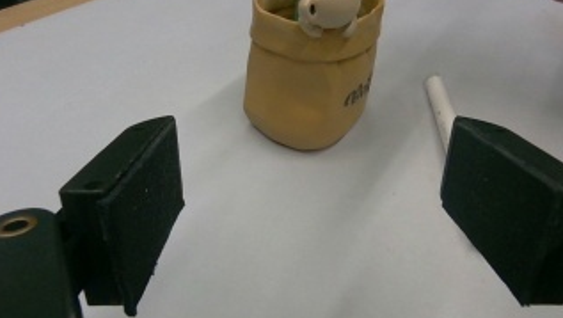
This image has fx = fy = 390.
* **point column 313, row 0 vs the stick at column 441, row 105 nearer camera:** Point column 313, row 0.
* **measured depth of the holder at column 313, row 71:** 19.8 cm.
* **range to point column 54, row 39:** 32.6 cm.
* **the stick at column 441, row 105 to the holder at column 313, row 71 dist:** 10.8 cm.
* **viewer distance to point column 7, row 178:** 21.6 cm.
* **camera depth of point column 274, row 25:** 19.0 cm.
* **spatial distance point column 7, row 178 to point column 436, row 285:** 23.3 cm.
* **nearest to cam (point column 420, row 171|point column 98, row 102):** Point column 420, row 171.
